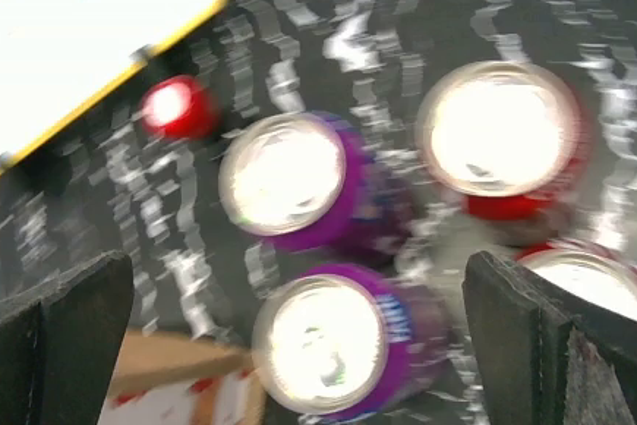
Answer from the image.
**Does reaching the purple beverage can at (347, 343) mean moving the hand left or right?**
right

**How far in the gripper's pointing direction does the purple beverage can at (347, 343) lie beyond the fingertips? Measure in centimeters. Number only.**
1.6

**Should the TCP slide left or right to align with the red can at (503, 128)?**
right

**how far till the fingertips are even with the red can at (503, 128)
Measure in centimeters. Number only.**
7.4

